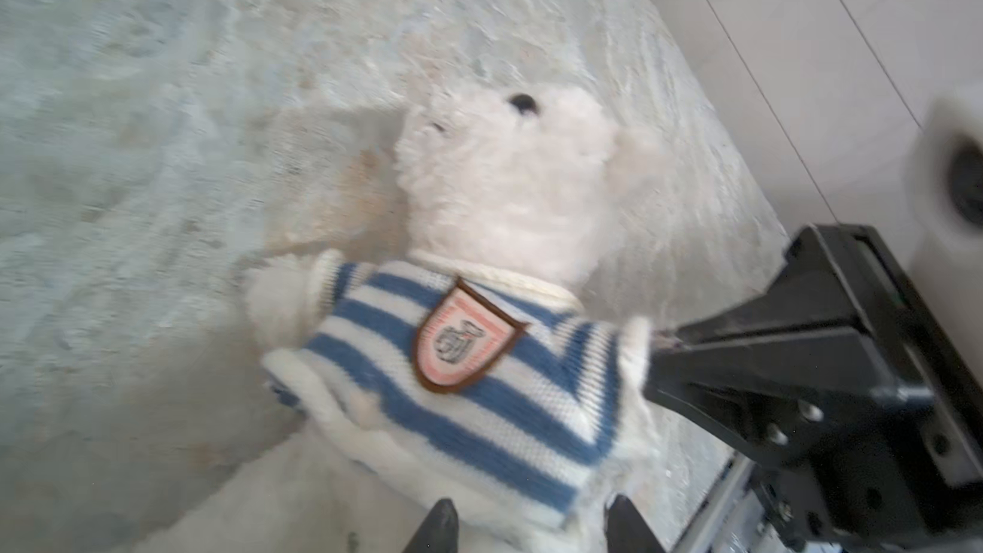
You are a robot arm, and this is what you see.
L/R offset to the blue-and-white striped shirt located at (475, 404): Left 1.7 cm.
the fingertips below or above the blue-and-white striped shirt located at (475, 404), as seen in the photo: Below.
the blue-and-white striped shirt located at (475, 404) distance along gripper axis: 4.0 cm.
